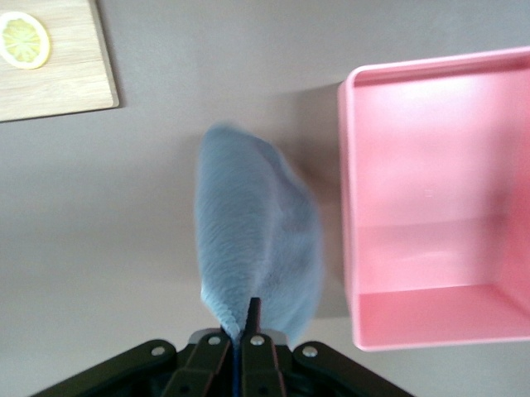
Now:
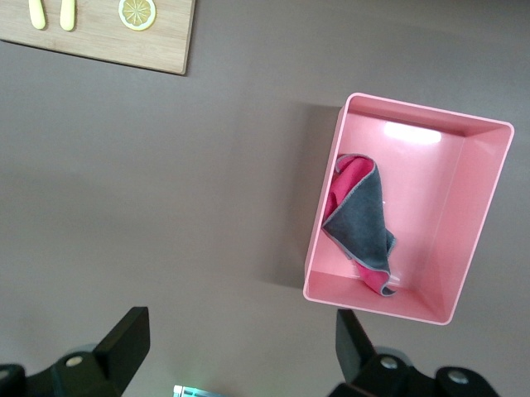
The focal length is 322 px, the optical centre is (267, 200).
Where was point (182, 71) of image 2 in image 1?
[114, 103]
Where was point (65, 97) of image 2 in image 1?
out of view
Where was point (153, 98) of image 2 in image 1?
[93, 148]
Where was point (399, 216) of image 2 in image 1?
[454, 200]
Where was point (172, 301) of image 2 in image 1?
hidden
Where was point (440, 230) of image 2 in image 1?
[514, 203]
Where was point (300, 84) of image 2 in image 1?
[274, 69]
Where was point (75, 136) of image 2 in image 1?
[22, 222]
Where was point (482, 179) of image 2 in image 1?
out of view
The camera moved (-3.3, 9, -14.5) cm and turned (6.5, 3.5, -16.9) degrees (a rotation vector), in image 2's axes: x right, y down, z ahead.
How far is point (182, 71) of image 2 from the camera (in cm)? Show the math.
Same point in image 1: (114, 103)
Lens distortion: small
Without the rotation = (114, 103) rotated by (-6.5, -3.5, 16.9) degrees = (125, 97)
Disparity in x = 125 − 182 = -57 px
Pixels from centre = 125 − 267 = -142 px
Depth = (focal length × move right − pixels from centre × move ahead) / disparity = (322 × (-3.3) − (-142) × (-14.5)) / (-57) = (-1062.6 − 2059) / (-57) = -3121.6 / (-57) = 54.8 cm
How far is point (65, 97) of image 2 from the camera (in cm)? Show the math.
Same point in image 1: out of view, so can't triangulate
Estimated depth ≈ 56.5 cm
